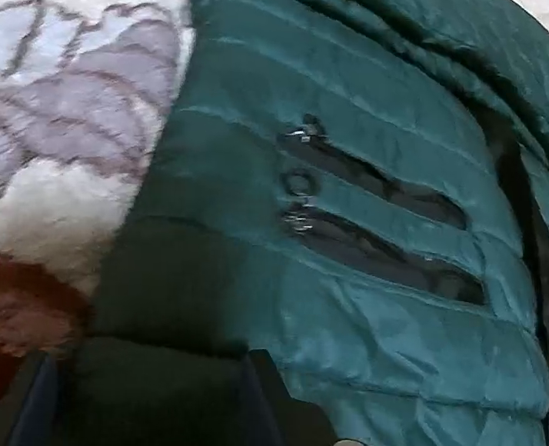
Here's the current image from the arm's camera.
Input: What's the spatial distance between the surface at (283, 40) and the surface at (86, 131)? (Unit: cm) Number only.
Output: 11.7
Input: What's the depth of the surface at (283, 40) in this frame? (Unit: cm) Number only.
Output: 22.9
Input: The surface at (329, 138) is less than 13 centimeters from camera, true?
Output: No
